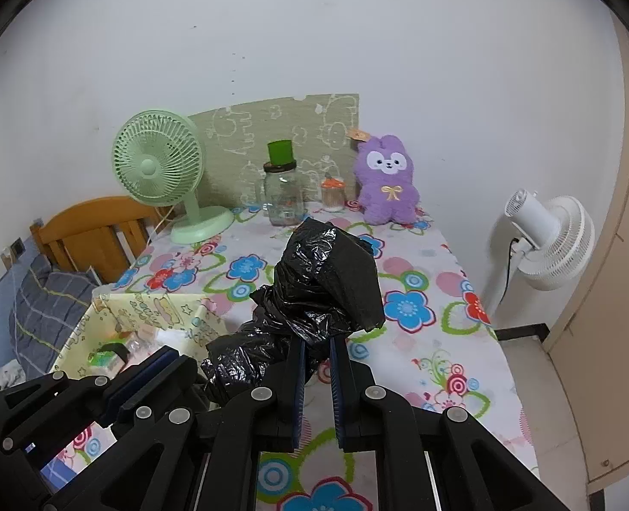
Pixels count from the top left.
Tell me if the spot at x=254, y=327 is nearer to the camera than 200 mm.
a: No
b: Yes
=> b: Yes
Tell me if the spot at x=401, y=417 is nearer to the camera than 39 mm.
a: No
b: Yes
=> a: No
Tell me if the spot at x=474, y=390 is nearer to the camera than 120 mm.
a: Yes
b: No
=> b: No
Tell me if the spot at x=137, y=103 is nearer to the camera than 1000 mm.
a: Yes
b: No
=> a: Yes
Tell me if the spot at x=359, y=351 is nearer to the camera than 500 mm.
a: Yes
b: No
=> a: Yes
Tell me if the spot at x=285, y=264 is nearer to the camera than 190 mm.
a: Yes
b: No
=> a: Yes
